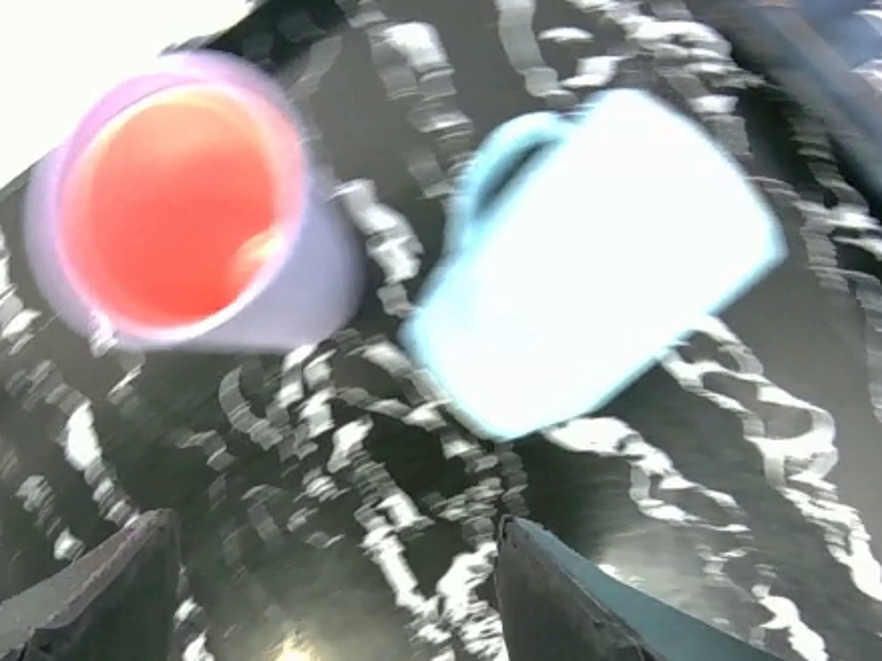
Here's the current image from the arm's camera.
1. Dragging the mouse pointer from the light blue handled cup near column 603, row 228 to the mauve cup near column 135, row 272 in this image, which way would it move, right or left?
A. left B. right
A.
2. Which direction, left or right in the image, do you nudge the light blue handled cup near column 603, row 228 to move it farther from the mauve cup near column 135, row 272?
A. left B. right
B.
